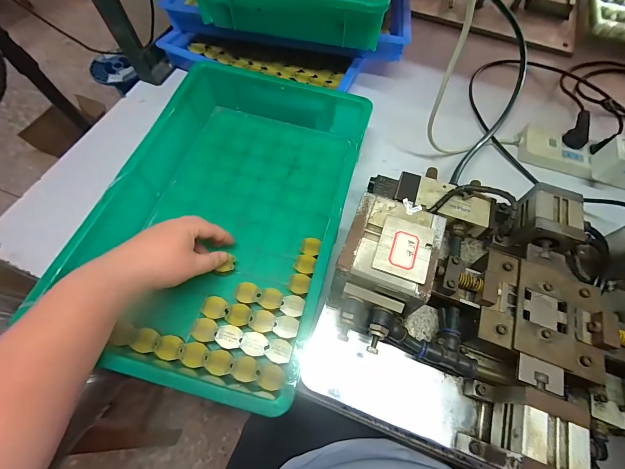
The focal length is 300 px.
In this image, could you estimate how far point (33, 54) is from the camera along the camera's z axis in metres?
1.61

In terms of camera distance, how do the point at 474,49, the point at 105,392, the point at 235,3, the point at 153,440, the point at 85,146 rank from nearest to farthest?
1. the point at 235,3
2. the point at 85,146
3. the point at 105,392
4. the point at 474,49
5. the point at 153,440

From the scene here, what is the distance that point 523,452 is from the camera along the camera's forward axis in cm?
23.3

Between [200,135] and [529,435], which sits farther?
[200,135]

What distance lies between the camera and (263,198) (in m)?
0.47

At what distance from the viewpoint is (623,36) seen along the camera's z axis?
2.016 ft

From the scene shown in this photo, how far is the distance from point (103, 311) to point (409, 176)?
14.61 inches

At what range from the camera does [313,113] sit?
0.50 meters

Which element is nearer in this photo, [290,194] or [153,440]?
[290,194]

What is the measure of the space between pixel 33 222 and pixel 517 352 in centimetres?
64.7

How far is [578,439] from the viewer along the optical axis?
0.23 meters

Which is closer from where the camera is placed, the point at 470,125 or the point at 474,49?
the point at 470,125

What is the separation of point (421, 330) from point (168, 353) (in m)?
0.29

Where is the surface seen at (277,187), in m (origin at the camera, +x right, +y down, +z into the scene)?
(-0.054, -0.075, 0.481)

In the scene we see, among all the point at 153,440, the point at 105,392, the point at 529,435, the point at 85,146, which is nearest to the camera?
the point at 529,435

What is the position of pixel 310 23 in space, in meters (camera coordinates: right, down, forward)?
(-0.002, -0.325, 0.461)

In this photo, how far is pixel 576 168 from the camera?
475 millimetres

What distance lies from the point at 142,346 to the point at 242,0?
19.26 inches

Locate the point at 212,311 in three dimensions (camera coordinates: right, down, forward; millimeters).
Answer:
(-121, 93, 378)

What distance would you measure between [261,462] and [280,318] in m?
0.19

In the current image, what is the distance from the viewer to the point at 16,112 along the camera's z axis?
55.51 inches

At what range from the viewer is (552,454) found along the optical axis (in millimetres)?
230

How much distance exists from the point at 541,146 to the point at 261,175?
47.1cm
